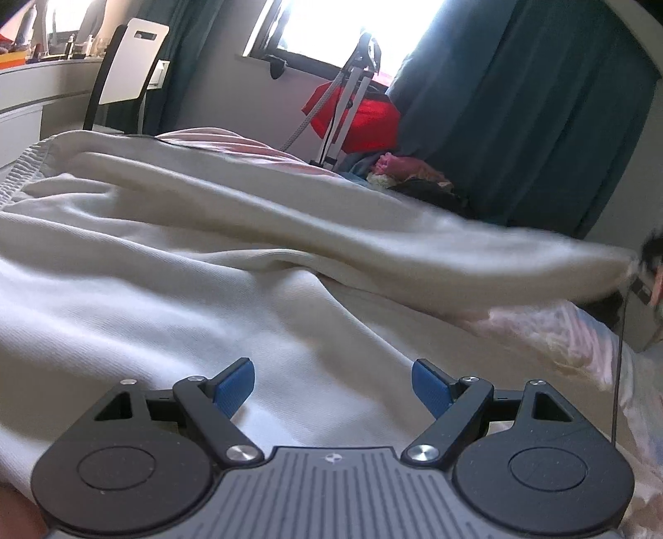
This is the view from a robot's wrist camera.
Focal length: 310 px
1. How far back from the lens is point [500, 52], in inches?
Estimated at 42.4 inches.
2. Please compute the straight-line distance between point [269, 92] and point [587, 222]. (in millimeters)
I'd say 2102 millimeters.
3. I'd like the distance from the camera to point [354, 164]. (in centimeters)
It's 137.9 centimeters away.
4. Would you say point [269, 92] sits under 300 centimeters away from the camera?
Yes
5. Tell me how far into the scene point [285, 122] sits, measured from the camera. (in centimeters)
I'd say 149.0 centimeters.
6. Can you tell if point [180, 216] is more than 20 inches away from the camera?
No
